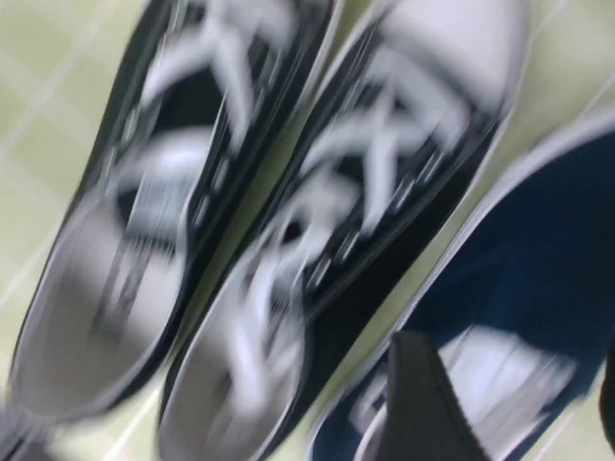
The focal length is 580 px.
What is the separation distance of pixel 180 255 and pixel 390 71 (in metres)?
0.127

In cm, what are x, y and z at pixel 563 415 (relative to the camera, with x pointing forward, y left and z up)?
(33.0, -14.3, -10.4)

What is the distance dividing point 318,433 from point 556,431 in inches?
5.26

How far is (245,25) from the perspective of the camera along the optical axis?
26.0 cm

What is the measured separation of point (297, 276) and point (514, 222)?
0.116 metres

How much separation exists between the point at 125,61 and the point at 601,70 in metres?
0.251

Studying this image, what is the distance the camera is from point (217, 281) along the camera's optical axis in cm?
26.4

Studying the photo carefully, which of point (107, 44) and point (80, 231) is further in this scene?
point (107, 44)

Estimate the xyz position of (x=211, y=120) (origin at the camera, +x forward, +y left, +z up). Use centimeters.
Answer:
(24.9, 4.1, 4.7)

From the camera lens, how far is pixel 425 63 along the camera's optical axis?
274mm

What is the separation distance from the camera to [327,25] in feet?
0.922

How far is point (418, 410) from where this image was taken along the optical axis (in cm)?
8.9

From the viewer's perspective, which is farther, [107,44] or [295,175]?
[107,44]

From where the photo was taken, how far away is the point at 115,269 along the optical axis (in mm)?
280

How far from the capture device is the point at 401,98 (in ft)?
0.880

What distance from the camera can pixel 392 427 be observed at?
8.7 cm

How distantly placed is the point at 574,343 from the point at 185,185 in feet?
0.651

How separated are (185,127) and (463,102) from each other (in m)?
0.130

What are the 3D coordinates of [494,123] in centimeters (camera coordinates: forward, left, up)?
(28.8, -9.1, 5.2)

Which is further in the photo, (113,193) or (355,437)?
(355,437)

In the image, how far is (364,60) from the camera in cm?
27.2
